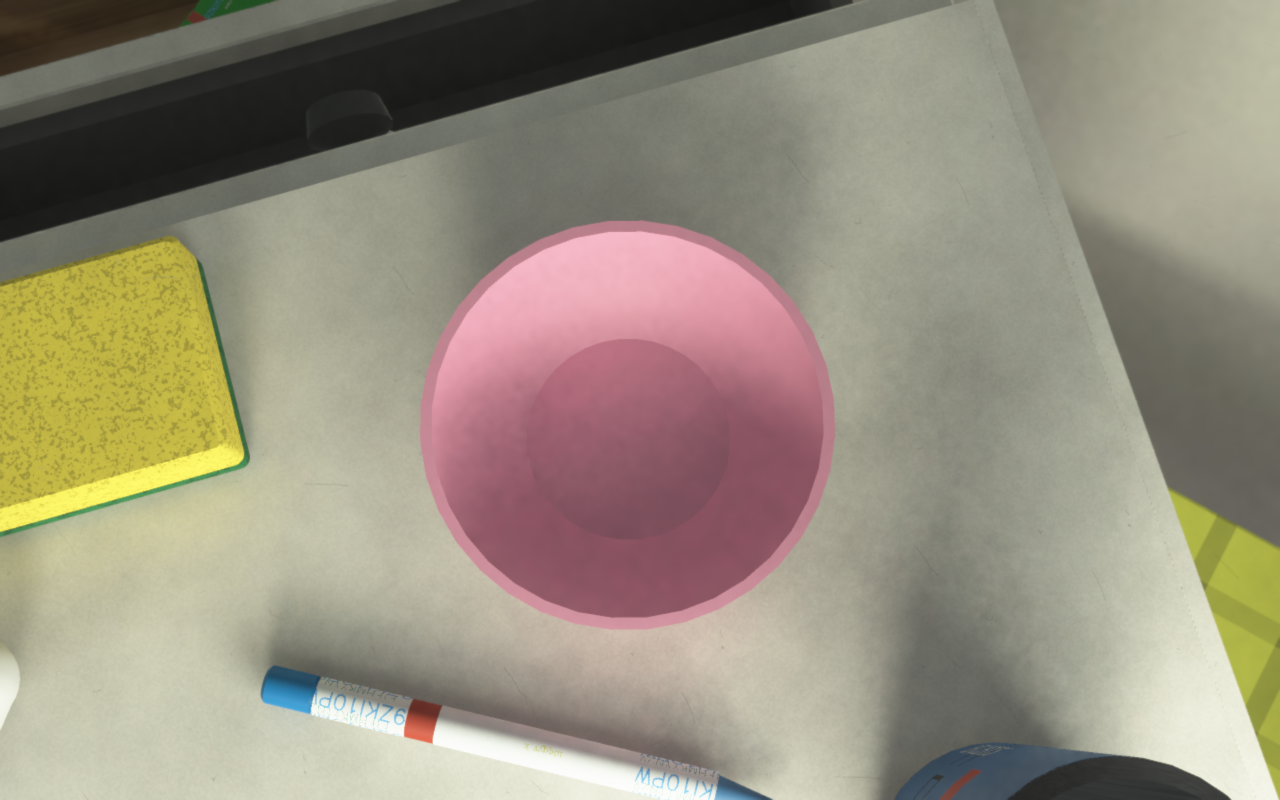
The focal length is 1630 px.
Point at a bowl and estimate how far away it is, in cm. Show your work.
Position in the image: (627, 425)
Opposite edges: (420, 425), (834, 425)
Span in the image = 834 - 420 = 414 px
Physical span: about 10.6 cm
Depth = focal length * physical span / span in the image = 1630 * 10.6 / 414 = 41.7 cm
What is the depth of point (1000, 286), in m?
0.459
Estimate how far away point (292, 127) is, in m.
0.641
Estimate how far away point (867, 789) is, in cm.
43.4
